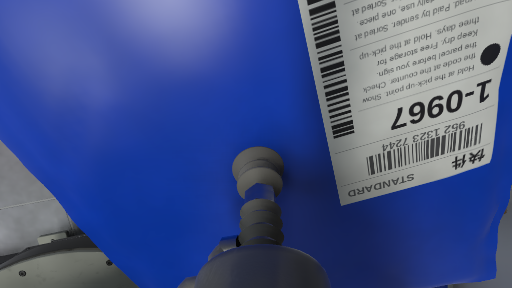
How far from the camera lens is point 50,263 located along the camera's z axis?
33.4cm

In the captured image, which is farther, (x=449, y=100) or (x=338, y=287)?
(x=338, y=287)

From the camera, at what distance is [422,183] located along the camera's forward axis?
13.5 cm

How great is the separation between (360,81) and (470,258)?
0.490ft

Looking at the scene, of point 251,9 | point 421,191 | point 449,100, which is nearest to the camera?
point 251,9

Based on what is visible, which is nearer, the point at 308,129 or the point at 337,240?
the point at 308,129

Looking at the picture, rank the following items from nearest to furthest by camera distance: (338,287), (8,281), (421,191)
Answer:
1. (421,191)
2. (338,287)
3. (8,281)

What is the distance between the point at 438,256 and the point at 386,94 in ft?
0.400

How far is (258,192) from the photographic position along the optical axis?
0.102 meters

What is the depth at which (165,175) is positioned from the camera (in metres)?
0.125

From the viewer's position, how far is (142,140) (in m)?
0.116

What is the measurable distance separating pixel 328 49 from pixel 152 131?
0.080m

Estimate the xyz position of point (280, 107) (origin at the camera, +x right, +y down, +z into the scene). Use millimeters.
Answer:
(10, -16, 111)

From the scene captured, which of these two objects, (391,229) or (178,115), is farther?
(391,229)

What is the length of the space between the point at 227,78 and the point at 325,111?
4.4 cm

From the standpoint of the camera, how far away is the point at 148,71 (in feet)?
0.333

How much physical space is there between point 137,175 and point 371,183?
0.380 ft

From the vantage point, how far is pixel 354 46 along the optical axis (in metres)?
0.101

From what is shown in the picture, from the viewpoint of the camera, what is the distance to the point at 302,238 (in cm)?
15.1

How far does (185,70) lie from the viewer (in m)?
0.102

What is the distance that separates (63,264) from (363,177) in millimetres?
389

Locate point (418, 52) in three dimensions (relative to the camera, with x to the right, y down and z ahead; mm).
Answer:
(64, -36, 103)

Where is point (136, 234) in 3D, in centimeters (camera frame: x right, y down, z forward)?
(-6.5, 4.9, 14.3)
